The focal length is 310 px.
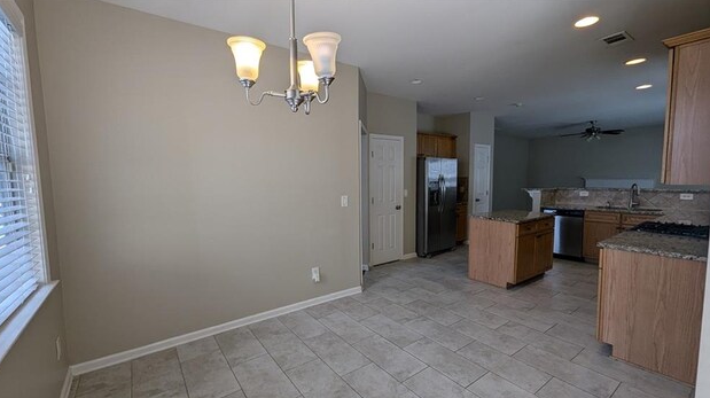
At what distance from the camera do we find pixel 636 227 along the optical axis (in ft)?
9.70

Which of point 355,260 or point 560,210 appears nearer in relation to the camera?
point 355,260

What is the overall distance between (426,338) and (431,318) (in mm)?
415

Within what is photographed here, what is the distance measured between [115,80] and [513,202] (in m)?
10.6

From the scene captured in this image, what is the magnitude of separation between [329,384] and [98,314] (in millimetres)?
1769

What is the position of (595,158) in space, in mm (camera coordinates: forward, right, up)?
(9390, 7131, 1187)

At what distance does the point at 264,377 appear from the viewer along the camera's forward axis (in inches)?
85.3

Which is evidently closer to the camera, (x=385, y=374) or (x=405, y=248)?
(x=385, y=374)

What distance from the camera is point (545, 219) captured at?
4171mm

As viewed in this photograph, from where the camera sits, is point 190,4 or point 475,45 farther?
point 475,45

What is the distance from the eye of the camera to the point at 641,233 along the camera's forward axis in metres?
2.68

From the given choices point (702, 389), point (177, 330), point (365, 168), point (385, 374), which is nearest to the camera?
point (702, 389)

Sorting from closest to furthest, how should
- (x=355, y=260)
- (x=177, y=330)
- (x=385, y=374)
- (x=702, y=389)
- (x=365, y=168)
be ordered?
1. (x=702, y=389)
2. (x=385, y=374)
3. (x=177, y=330)
4. (x=355, y=260)
5. (x=365, y=168)

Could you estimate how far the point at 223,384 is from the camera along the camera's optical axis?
2.09 meters

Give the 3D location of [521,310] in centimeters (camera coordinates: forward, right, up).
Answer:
(323, 171, -114)

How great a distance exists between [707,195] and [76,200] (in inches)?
249

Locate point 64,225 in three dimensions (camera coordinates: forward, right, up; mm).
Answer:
(2139, -2003, -182)

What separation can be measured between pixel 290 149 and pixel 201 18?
1264mm

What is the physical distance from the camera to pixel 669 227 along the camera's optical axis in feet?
9.31

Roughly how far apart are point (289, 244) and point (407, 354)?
1.50 meters

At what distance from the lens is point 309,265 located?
332 centimetres

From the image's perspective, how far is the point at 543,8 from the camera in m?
2.36

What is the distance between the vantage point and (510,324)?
2.93 meters
